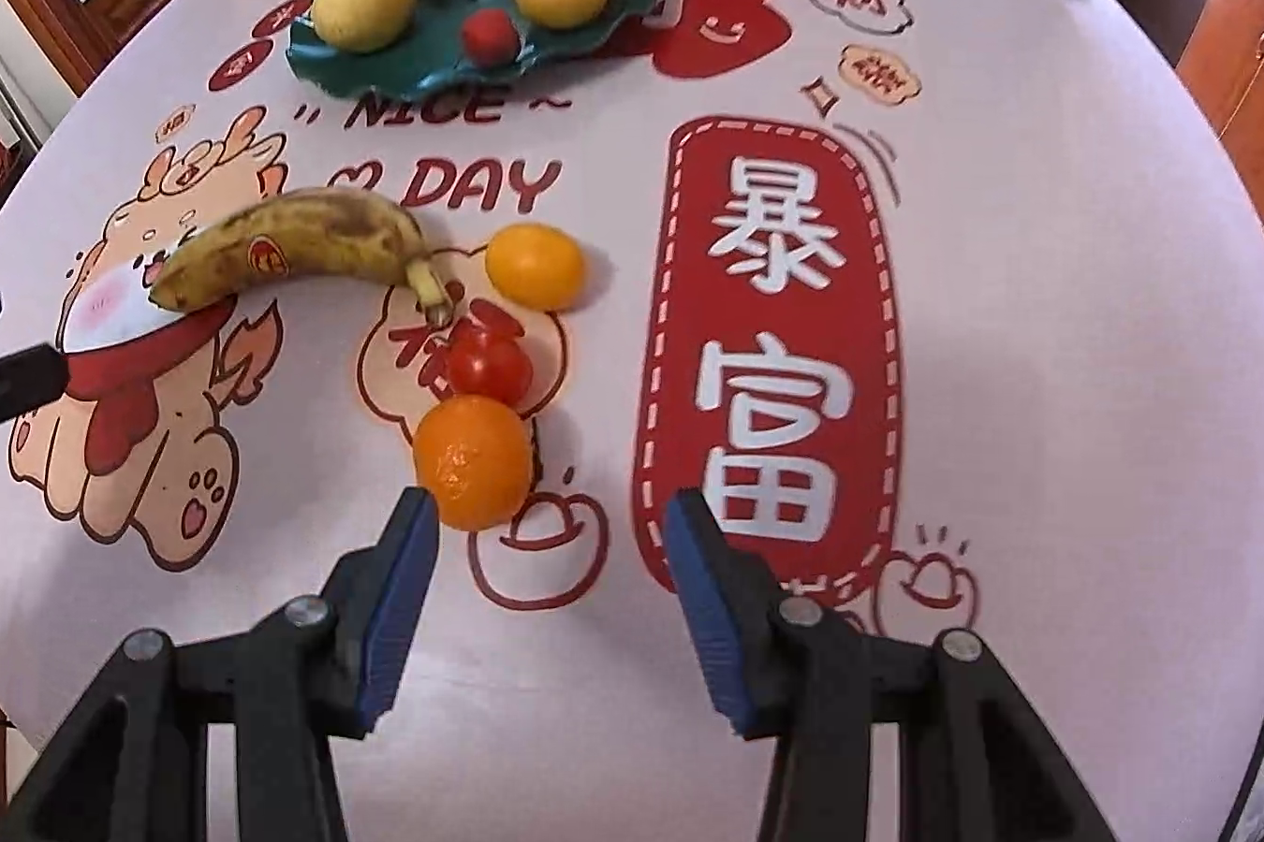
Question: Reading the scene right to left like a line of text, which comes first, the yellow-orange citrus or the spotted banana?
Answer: The yellow-orange citrus.

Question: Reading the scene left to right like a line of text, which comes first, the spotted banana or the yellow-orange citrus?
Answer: The spotted banana.

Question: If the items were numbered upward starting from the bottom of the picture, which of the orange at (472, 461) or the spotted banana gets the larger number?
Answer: The spotted banana.

